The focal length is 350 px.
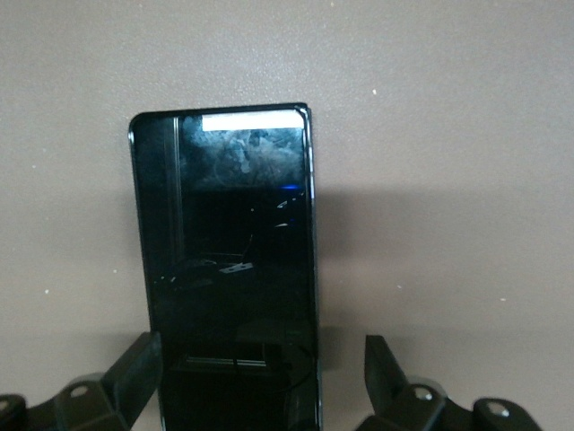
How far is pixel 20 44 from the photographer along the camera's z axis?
13.8 centimetres

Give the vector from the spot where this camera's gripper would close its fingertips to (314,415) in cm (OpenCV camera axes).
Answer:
(2.2, 2.7, -1.3)

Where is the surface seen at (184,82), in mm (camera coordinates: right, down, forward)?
(-42, -54, 139)

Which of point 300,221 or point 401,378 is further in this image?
point 300,221

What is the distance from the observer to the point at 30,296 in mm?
154

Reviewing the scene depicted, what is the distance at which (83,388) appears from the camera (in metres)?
0.11

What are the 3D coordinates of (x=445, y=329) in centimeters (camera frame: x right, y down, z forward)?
(6.9, 5.0, 15.3)

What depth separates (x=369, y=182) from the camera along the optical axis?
14.4 cm

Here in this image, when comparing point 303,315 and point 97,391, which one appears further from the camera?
point 303,315

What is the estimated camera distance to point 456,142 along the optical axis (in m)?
0.14

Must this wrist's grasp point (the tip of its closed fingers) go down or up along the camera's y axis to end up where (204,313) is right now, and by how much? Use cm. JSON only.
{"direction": "up", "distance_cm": 2.0}

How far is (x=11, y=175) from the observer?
0.15 metres

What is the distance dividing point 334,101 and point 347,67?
0.046ft

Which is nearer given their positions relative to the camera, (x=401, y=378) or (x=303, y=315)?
(x=401, y=378)

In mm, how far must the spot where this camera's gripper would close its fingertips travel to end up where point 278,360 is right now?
19

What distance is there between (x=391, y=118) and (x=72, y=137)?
0.432 ft

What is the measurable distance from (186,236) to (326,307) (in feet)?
0.22

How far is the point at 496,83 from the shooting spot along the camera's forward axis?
137 mm

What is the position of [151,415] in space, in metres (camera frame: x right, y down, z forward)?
(-0.065, 0.094, 0.163)

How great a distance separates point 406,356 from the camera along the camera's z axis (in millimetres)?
156

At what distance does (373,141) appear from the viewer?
141 millimetres

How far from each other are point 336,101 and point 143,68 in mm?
78

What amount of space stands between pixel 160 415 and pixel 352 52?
0.18 meters

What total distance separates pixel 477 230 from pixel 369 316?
0.193ft

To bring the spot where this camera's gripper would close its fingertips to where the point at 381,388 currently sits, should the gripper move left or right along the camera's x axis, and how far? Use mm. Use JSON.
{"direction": "right", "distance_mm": 43}
